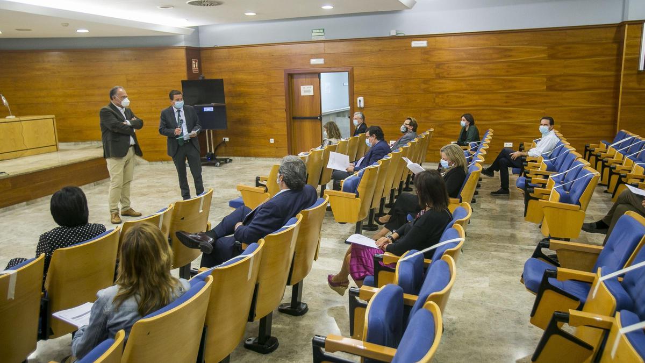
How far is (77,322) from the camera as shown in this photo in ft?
7.75

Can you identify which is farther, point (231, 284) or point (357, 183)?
point (357, 183)

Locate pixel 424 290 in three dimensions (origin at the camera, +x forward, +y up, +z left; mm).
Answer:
(2086, -474, -445)

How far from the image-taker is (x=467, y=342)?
10.4 ft

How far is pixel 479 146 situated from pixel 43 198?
6926 mm

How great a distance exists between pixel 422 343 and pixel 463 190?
11.2 ft

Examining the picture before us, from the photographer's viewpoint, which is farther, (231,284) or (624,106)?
(624,106)

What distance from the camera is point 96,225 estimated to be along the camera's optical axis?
322cm

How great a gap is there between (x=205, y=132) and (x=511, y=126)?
6.71 meters

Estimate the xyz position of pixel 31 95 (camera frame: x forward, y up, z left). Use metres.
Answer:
(11.19, 1.99, 6.76)

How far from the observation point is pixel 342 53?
1038cm

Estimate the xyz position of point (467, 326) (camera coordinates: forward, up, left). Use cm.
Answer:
(339, -102, -102)

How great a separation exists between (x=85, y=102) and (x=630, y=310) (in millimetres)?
11542

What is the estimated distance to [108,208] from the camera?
7.02 m

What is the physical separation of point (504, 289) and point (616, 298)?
1601 millimetres

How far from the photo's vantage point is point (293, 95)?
11062 millimetres

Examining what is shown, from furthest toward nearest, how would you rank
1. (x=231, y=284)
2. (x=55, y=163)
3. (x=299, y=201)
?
(x=55, y=163)
(x=299, y=201)
(x=231, y=284)

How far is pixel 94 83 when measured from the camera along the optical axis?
11070 millimetres

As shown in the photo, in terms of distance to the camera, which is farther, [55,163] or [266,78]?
[266,78]

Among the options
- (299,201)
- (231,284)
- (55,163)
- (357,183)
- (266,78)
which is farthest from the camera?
(266,78)

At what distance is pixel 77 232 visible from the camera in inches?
122

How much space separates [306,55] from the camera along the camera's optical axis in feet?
34.8

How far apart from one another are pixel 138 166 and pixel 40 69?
3.22 meters
